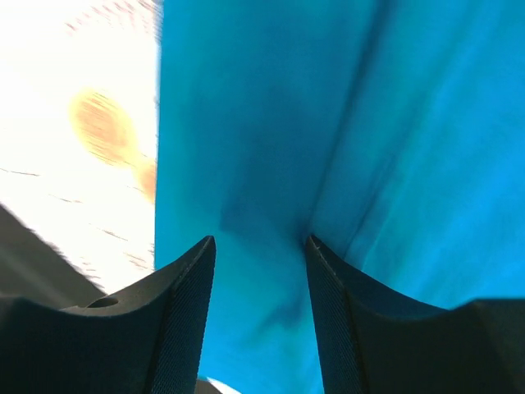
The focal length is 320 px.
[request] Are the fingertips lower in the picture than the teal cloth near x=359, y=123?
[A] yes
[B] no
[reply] [A]
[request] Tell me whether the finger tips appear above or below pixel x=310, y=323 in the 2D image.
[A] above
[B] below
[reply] [A]
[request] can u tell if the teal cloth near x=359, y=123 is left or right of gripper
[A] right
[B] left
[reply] [A]
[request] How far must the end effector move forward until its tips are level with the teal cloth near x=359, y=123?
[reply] 14 mm
